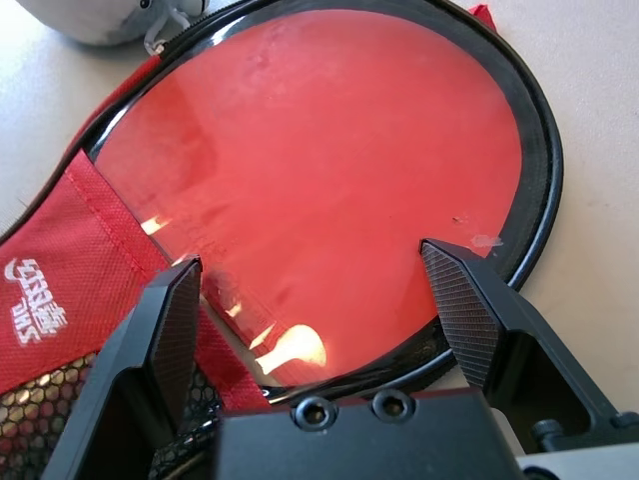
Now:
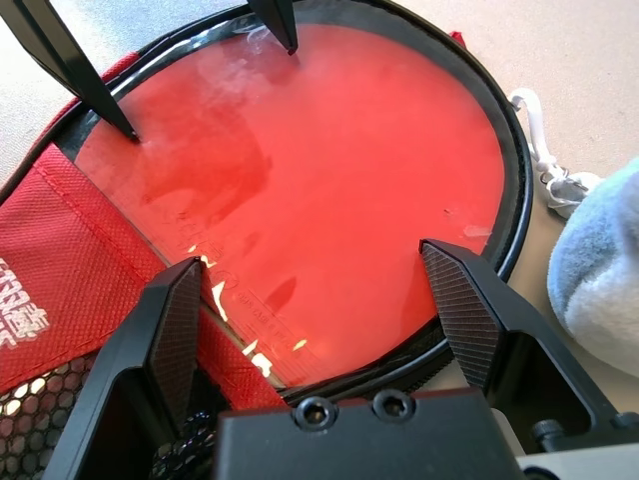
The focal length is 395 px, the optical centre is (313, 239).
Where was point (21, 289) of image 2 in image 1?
[46, 288]
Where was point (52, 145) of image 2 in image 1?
[81, 151]
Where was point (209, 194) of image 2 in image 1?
[212, 198]
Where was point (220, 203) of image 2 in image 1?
[222, 207]
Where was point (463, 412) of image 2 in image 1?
on the gripper
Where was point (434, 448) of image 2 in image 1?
on the gripper
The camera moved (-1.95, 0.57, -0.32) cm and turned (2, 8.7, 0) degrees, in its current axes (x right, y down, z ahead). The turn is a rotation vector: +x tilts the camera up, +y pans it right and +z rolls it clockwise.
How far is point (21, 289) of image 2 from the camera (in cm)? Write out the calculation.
Same point in image 1: (46, 288)
Lens distortion: small
Corrected for the turn = (46, 288) rotated by (-2, -8.7, 0) degrees = (-54, 309)
Parallax in x = -54 − 21 = -75 px
Pixels from centre = -54 − 313 = -367 px
Depth = (focal length × move right − pixels from centre × move ahead) ÷ parallax = (395 × (-1.95) − (-367) × (-0.32)) ÷ (-75) = (-770.25 − 117.44) ÷ (-75) = -887.69 ÷ (-75) = 11.8 cm
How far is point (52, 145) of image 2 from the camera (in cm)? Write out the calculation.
Same point in image 1: (81, 151)
Lens distortion: small
Corrected for the turn = (81, 151) rotated by (-2, -8.7, 0) degrees = (-6, 156)
Parallax in x = -6 − 52 = -58 px
Pixels from centre = -6 − 313 = -319 px
Depth = (focal length × move right − pixels from centre × move ahead) ÷ parallax = (395 × (-1.95) − (-319) × (-0.32)) ÷ (-58) = (-770.25 − 102.08) ÷ (-58) = -872.33 ÷ (-58) = 15.0 cm
